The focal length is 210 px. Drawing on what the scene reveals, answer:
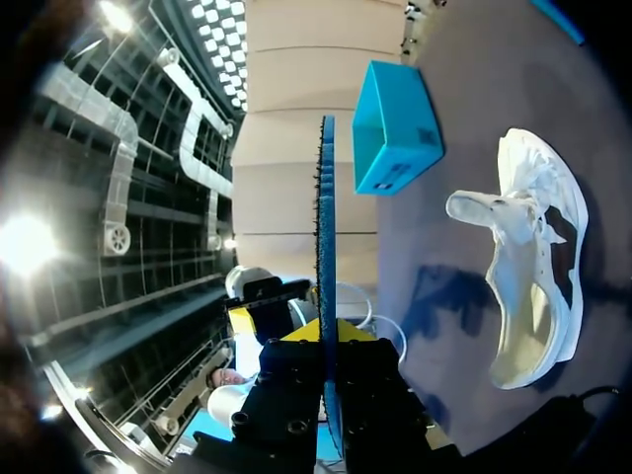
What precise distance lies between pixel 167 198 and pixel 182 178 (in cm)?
73.4

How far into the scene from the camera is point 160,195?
3680 mm

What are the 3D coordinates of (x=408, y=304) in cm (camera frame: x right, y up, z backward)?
(24.6, -19.3, -60.0)

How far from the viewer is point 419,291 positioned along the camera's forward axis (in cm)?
53.1

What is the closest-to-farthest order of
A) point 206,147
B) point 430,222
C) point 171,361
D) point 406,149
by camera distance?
point 406,149
point 430,222
point 171,361
point 206,147

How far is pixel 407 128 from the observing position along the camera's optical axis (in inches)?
14.75

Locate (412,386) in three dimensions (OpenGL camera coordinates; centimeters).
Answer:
(25.5, -44.4, -49.4)

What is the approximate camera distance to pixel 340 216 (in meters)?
1.93

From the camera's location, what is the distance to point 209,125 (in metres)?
4.70

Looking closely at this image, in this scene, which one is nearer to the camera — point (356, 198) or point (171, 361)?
point (356, 198)

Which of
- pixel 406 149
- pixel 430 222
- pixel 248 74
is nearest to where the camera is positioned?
pixel 406 149

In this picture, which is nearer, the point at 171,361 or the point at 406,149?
the point at 406,149

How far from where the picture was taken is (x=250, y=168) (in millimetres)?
1793

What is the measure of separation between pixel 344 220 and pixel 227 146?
603.5 centimetres

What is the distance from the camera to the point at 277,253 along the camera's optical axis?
2.00 meters

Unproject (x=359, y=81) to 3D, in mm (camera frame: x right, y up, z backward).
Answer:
(338, 1810, -1799)

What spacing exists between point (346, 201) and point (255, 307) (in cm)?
171.1

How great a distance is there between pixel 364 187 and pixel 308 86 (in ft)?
6.45

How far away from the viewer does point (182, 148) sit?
384.8 centimetres

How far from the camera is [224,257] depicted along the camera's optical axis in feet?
21.27

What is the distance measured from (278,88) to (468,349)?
2572 mm

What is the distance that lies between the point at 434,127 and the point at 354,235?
1602 millimetres

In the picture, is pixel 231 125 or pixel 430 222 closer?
pixel 430 222
